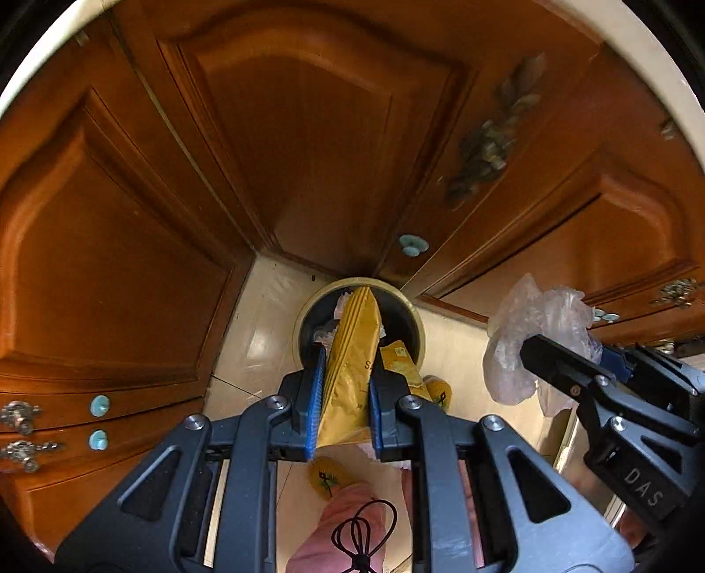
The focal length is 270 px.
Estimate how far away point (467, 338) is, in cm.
73.0
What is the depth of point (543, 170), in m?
0.151
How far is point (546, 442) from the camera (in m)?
0.659
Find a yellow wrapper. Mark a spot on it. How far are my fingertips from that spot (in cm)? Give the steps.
Where the fingertips would meet: pixel (348, 347), depth: about 13.1 cm
Yellow wrapper: pixel (346, 386), depth: about 9.3 cm
Ahead = object depth - fingertip depth = 9.3 - 13.1 = -3.8 cm
Right of the fingertips: about -0.1 cm
Down from the fingertips: about 0.5 cm
Distance = sqrt(ahead^2 + right^2 + down^2) = sqrt((-3.8)^2 + (-0.1)^2 + 0.5^2) = 3.8 cm
